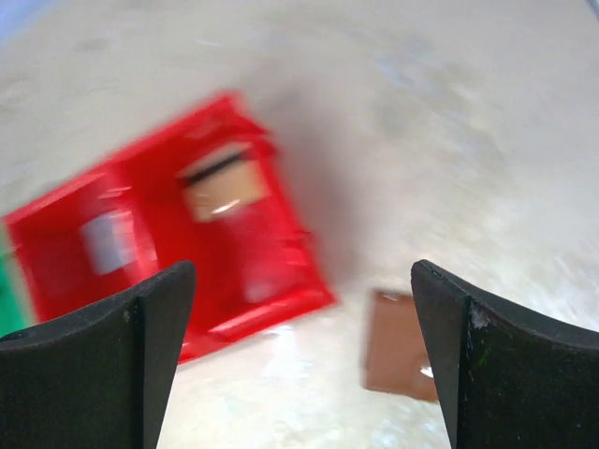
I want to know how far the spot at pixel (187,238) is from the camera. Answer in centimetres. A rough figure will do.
roughly 33 centimetres
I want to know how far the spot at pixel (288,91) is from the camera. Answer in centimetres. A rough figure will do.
roughly 33 centimetres
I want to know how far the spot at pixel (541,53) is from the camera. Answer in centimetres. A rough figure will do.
roughly 29 centimetres
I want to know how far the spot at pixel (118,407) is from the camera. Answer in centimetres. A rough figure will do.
roughly 9 centimetres
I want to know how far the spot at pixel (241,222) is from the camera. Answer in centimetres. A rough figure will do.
roughly 34 centimetres
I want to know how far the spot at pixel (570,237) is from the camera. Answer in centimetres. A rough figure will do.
roughly 28 centimetres
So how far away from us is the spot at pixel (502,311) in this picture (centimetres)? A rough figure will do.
roughly 9 centimetres
